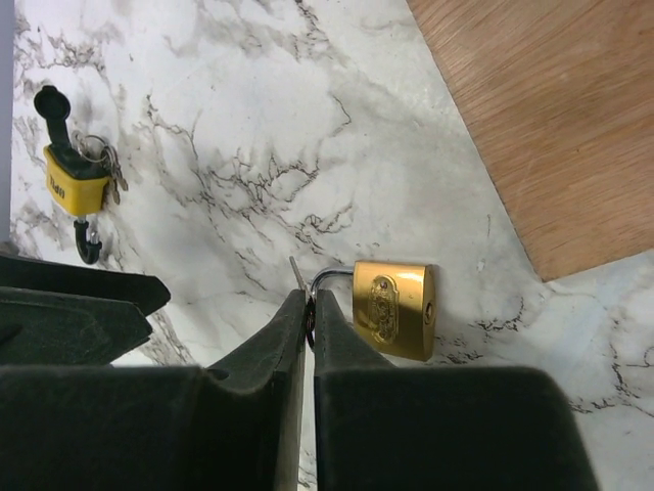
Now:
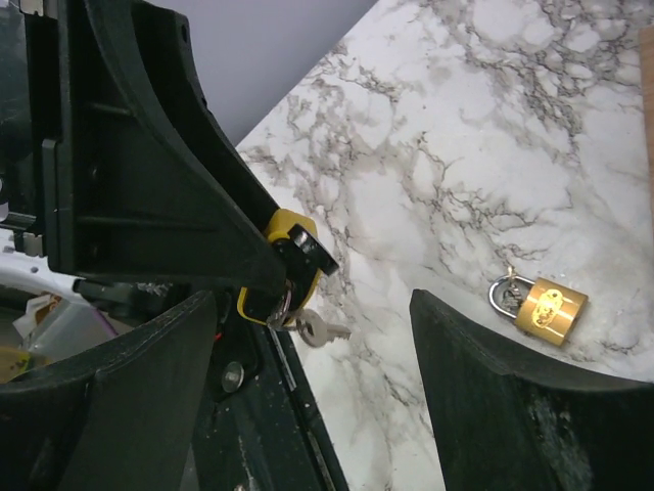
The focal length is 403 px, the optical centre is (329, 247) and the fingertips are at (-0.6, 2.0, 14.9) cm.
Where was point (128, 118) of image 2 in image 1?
out of view
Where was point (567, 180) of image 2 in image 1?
[325, 79]
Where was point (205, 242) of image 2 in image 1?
out of view
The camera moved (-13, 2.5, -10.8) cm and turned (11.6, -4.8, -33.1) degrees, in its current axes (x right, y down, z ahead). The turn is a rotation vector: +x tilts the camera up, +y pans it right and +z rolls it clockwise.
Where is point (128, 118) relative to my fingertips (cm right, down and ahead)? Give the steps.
Same point in image 1: out of view, so can't triangulate
Depth ~ 13.5 cm
Right of the camera = (x - centre x) * depth / focal length = (128 - 329) * 13.5 / 403 = -6.7 cm
Down from the camera = (y - centre y) * depth / focal length = (118 - 247) * 13.5 / 403 = -4.3 cm
Offset = (right, down, depth) - fingertips = (-6.7, -4.3, 13.5) - (-0.6, 2.0, 14.9) = (-6.1, -6.3, -1.4) cm
Would the fingertips close on that exact spot? no
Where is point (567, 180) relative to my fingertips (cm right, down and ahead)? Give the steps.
Same point in image 1: (325, 79)
Lens distortion: small
Corrected for the turn = (325, 79) rotated by (-11.6, 4.8, 33.1) degrees = (422, 196)
Parallax in x = 422 - 567 = -145 px
Pixels from centre = 422 - 329 = 93 px
Depth = (focal length * move right - pixels from centre * move ahead) / parallax = (403 * (-13) - 93 * (-10.8)) / (-145) = (-5239 - (-1004.4)) / (-145) = -4234.6 / (-145) = 29.2 cm
Right of the camera ~ 17.5 cm
Down from the camera ~ -4.9 cm
Offset = (right, down, depth) - fingertips = (17.5, -4.9, 29.2) - (-0.6, 2.0, 14.9) = (18.1, -6.9, 14.3) cm
Would the fingertips close on that exact spot? no
